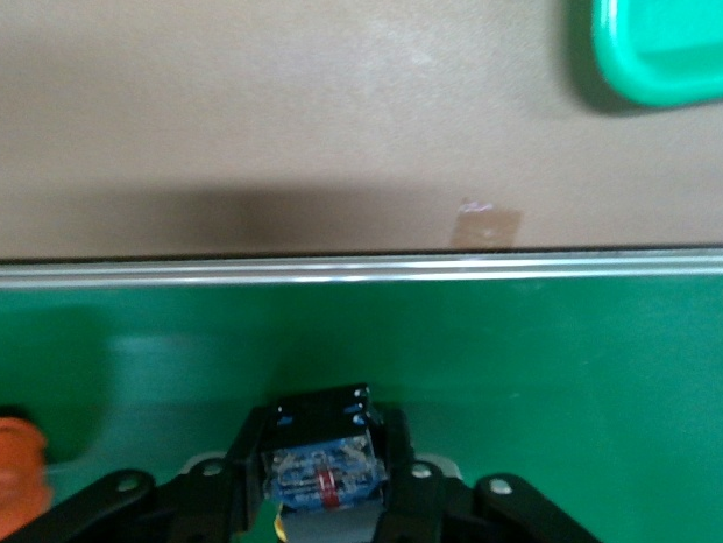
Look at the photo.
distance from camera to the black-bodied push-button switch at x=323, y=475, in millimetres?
roughly 132 millimeters
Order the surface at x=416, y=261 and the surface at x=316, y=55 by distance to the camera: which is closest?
the surface at x=416, y=261
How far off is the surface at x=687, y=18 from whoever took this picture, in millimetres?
roughly 186 millimeters
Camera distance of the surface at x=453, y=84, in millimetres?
roughly 191 millimeters
